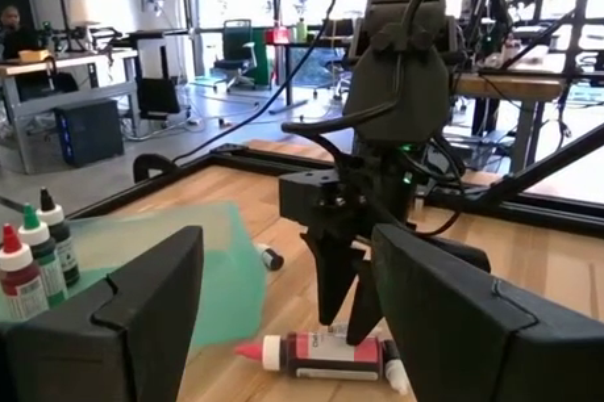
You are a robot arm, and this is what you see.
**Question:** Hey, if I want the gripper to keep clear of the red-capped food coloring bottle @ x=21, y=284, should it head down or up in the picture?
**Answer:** Up

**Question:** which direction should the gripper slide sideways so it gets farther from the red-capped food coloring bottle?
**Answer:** Right

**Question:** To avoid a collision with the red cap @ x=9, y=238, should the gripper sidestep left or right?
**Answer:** Right

